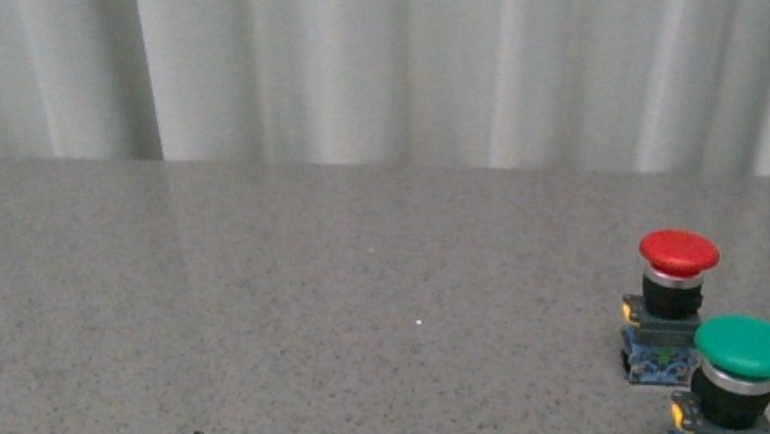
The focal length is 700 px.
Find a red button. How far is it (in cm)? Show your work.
Position in the image: (680, 253)
Edges: (642, 243), (714, 263)
Span in the image = sqrt((714 - 642)^2 + (263 - 243)^2) = 75 px
Actual span ≈ 3.5 cm
Distance from the camera = focal length * actual span / span in the image = 700 * 3.5 / 75 = 32.7 cm
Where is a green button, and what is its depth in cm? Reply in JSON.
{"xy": [744, 347], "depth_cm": 26.4}
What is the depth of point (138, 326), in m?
0.40
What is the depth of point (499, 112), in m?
0.64
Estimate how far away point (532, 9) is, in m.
0.59
